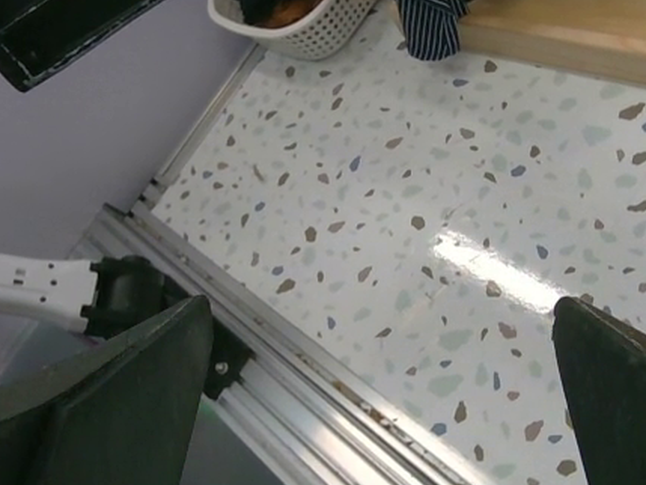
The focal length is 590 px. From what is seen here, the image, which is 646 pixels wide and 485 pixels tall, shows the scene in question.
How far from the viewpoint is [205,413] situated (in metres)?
0.677

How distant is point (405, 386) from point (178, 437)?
46.3cm

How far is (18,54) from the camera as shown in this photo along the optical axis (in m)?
0.265

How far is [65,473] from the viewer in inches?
3.39

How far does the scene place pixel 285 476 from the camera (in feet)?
1.957

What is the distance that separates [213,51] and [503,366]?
2.165 ft

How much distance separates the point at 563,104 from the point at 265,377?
431 millimetres

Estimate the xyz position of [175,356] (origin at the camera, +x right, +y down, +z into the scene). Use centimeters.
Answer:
(-3.1, 2.4, 12.8)

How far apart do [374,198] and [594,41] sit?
11.07 inches

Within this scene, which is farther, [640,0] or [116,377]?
[640,0]

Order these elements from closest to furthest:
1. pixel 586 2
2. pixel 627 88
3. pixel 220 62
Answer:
pixel 627 88, pixel 586 2, pixel 220 62

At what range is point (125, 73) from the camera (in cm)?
85.5

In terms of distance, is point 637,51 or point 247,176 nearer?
point 637,51

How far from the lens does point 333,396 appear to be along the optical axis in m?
0.605

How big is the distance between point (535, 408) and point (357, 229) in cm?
27.6

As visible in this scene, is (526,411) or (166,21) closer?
(526,411)

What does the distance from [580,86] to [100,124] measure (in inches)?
25.23

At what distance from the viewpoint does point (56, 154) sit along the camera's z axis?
0.844 metres

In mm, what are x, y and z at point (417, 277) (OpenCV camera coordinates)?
(99, 36, 607)

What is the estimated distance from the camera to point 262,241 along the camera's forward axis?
739 millimetres

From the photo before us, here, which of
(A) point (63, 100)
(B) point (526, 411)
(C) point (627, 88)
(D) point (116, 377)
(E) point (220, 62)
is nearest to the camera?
(D) point (116, 377)

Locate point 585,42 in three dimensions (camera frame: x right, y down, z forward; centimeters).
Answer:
(25.5, -19.5, 55.1)

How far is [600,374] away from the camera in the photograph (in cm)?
11.2
